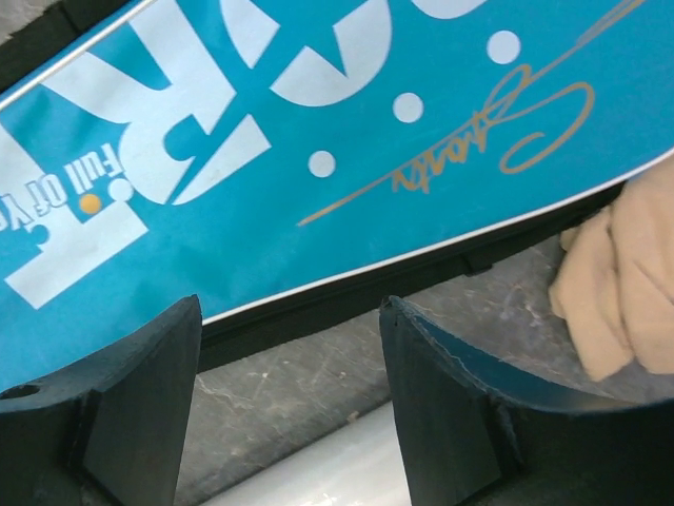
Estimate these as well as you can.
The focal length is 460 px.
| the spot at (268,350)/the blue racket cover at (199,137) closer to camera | The blue racket cover at (199,137) |
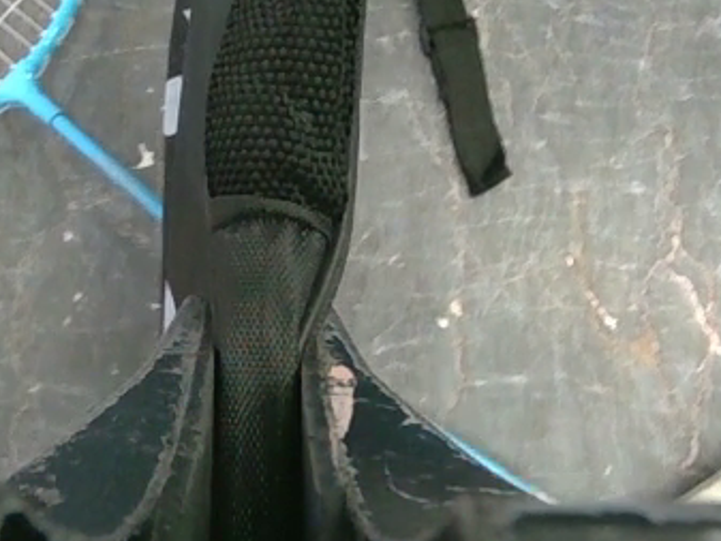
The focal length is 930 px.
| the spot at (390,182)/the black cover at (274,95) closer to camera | The black cover at (274,95) |
